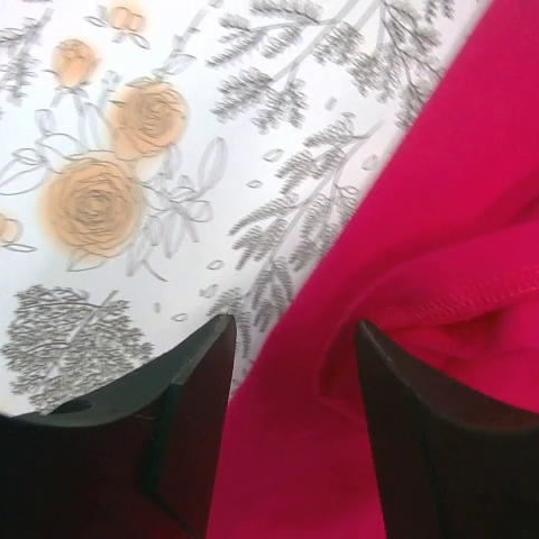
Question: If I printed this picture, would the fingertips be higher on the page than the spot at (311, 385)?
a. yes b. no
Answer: a.

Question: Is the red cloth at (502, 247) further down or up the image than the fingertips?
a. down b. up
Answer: b.

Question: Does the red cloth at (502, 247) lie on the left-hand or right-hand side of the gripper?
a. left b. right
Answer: b.

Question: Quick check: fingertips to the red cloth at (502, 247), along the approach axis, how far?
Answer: 1.2 centimeters

